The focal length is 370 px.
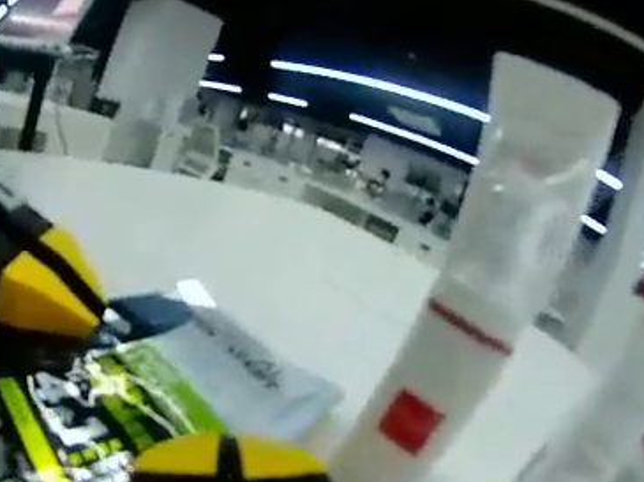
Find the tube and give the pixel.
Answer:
(496, 262)

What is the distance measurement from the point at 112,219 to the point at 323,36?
15.901ft

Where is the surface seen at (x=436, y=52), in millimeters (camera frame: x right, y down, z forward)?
(1371, -2058, 3594)

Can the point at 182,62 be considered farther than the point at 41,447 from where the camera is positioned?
Yes

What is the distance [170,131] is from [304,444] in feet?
12.89

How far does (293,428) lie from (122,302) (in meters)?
0.11

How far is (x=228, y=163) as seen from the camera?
10.460ft

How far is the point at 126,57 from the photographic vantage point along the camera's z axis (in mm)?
3946

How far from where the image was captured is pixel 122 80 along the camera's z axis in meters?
3.97

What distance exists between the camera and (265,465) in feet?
0.29

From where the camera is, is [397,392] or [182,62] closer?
[397,392]

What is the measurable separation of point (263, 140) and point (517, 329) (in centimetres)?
577.2

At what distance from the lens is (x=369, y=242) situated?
2.870 ft

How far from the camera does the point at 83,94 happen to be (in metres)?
4.05

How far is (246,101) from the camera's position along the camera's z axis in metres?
5.48

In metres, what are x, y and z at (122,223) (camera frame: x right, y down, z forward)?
(-0.194, -0.020, 0.326)

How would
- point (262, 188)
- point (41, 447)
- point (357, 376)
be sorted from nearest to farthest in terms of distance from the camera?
point (41, 447) → point (357, 376) → point (262, 188)

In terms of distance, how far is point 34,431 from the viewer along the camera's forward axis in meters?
0.08
